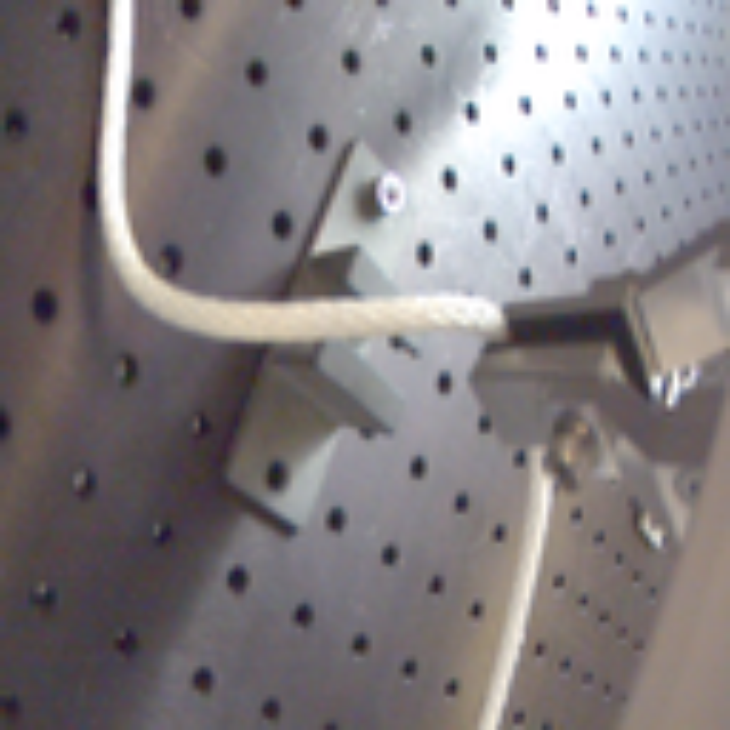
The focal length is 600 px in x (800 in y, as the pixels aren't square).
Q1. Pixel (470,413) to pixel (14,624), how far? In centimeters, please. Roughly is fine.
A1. about 16 centimeters

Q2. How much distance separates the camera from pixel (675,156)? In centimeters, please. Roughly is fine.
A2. about 33 centimeters

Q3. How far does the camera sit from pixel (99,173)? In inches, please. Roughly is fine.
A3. about 5 inches

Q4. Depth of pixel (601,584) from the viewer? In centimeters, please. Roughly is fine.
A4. about 28 centimeters

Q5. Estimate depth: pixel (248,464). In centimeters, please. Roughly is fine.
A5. about 16 centimeters

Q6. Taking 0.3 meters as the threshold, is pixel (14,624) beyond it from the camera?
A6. no

